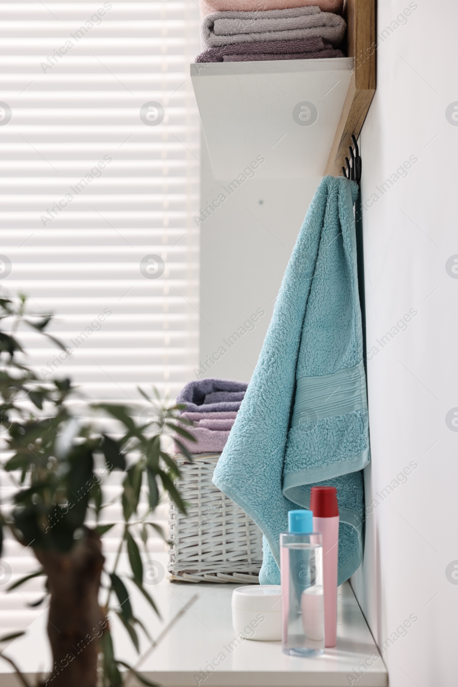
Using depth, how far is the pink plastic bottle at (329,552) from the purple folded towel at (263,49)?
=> Approx. 2.3 ft.
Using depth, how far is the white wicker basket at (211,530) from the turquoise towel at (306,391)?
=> Approx. 1.0 ft.
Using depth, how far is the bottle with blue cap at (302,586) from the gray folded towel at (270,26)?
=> Approx. 2.5 ft.
